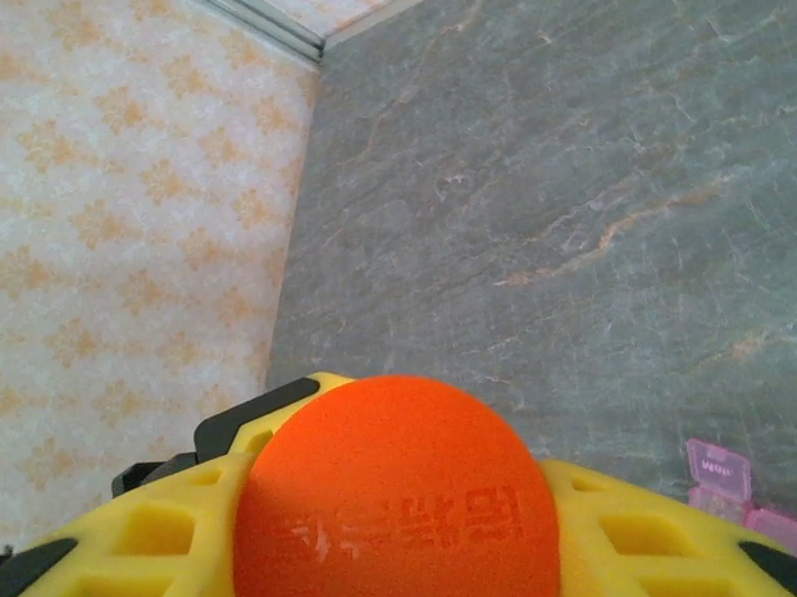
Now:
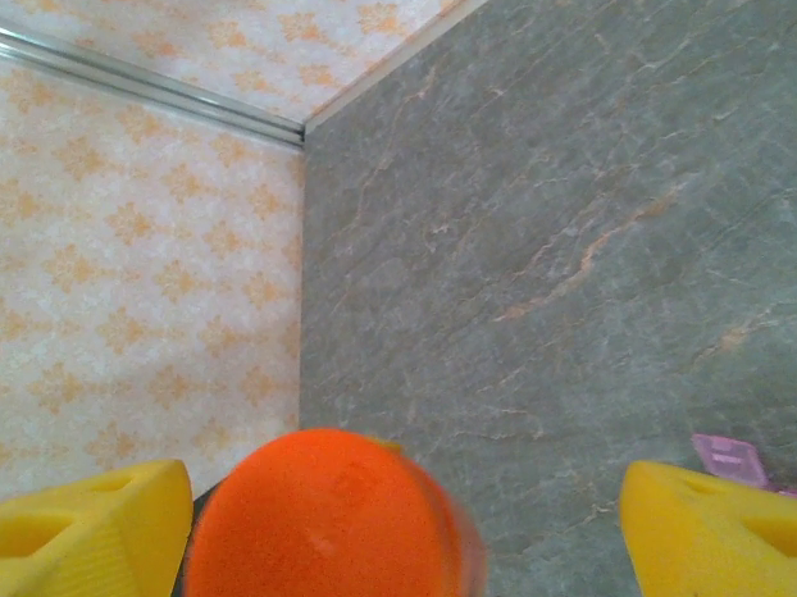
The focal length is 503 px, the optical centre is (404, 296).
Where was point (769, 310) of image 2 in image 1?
[791, 326]
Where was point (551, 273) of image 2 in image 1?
[565, 246]
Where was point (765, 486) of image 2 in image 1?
[746, 501]
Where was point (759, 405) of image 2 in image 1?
[756, 420]
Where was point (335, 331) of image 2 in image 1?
[323, 265]
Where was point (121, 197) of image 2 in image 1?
[114, 79]
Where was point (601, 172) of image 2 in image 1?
[642, 147]
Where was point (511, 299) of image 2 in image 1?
[517, 265]
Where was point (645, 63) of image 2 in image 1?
[718, 34]
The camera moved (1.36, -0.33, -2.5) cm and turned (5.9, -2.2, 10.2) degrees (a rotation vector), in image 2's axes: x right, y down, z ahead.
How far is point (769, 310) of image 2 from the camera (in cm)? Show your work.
In image 1: (791, 326)
Lens distortion: small
Without the rotation = (791, 326) rotated by (-5.9, 2.2, -10.2) degrees = (828, 306)
Shift in x = 828 − 769 = 59 px
Pixels from centre = 828 − 404 = 424 px
Depth = (focal length × move right − pixels from centre × move ahead) / shift = (503 × 1.36 − 424 × (-2.5)) / 59 = (684.08 − (-1060)) / 59 = 1744.08 / 59 = 29.6 cm
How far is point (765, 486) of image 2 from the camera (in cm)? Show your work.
In image 1: (746, 501)
Lens distortion: small
Without the rotation = (746, 501) rotated by (-5.9, 2.2, -10.2) degrees = (829, 499)
Shift in x = 829 − 765 = 64 px
Pixels from centre = 829 − 404 = 425 px
Depth = (focal length × move right − pixels from centre × move ahead) / shift = (503 × 1.36 − 425 × (-2.5)) / 64 = (684.08 − (-1062.5)) / 64 = 1746.58 / 64 = 27.3 cm
